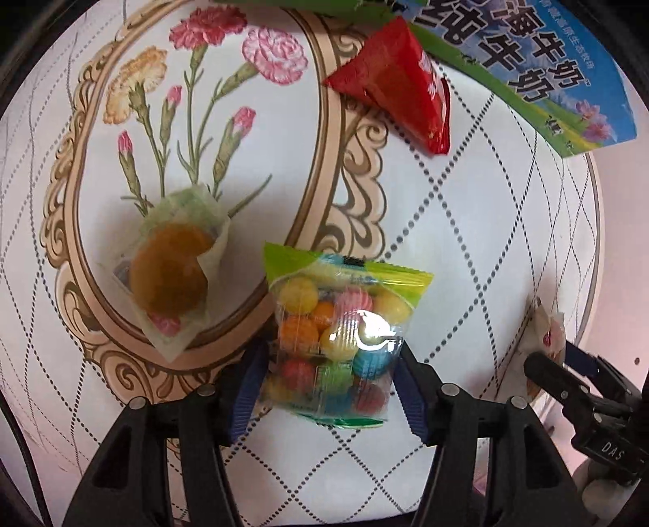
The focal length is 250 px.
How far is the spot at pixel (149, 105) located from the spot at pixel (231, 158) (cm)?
5.3 cm
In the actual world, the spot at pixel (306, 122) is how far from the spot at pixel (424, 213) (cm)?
6.6 cm
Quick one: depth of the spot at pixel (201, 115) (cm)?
7.9 cm
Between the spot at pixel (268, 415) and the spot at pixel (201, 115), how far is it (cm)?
13.9 cm
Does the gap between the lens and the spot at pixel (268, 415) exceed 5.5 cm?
yep
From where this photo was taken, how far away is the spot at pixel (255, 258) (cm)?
9.9 cm
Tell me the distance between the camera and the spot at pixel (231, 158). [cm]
8.8 cm
